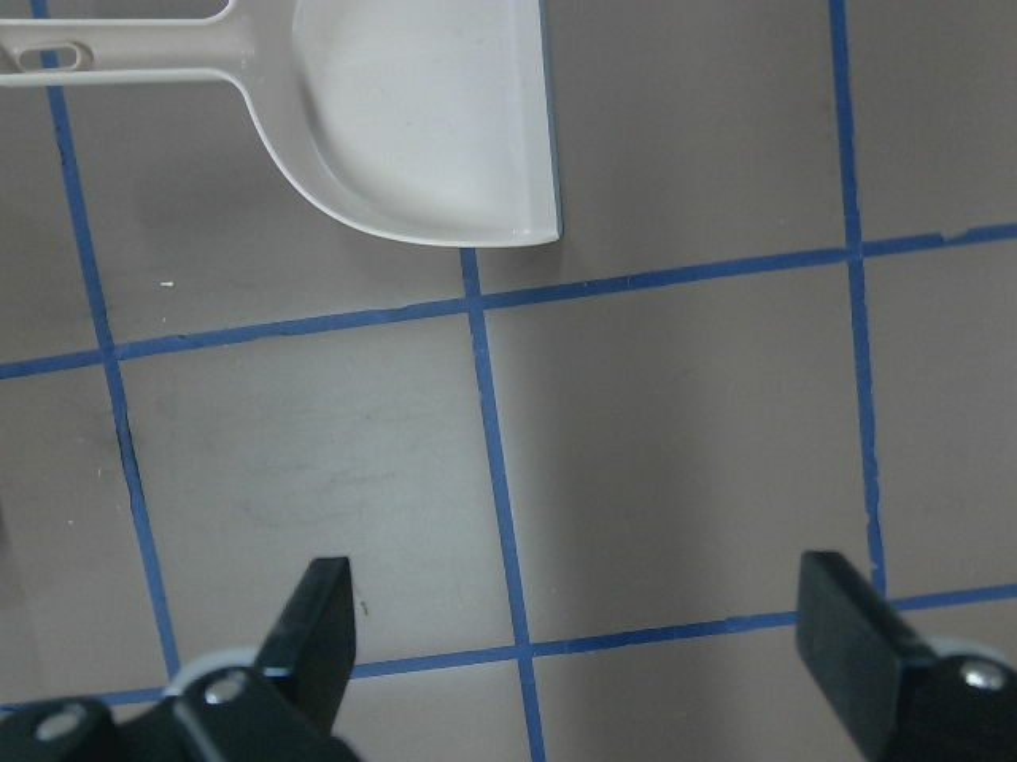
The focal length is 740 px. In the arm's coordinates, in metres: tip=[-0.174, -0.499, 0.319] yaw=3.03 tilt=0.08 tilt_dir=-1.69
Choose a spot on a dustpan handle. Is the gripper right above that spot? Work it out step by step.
Dustpan handle: pixel (118, 51)
Spot straight below the gripper: (550, 376)
Gap right in the image ≈ -0.226 m
Gap up in the image ≈ 0.184 m
Image right, in the arm's axes = (cos(yaw), sin(yaw)) = (cos(3.03), sin(3.03)) = (-0.994, 0.111)
Image up, in the arm's axes = (-sin(yaw), cos(yaw)) = (-0.111, -0.994)
Move = gap right × image right + gap up × image up = -0.226 × (-0.994, 0.111) + 0.184 × (-0.111, -0.994) = (0.204, -0.208) m
Target = tip + move = (-0.174, -0.499) + (0.204, -0.208) = (0.030, -0.707) m
Distance to move = √(0.204² + (-0.208)²) = 0.291 m
Lined up (within 0.02 m)? 0.291 ≥ 0.02, so no
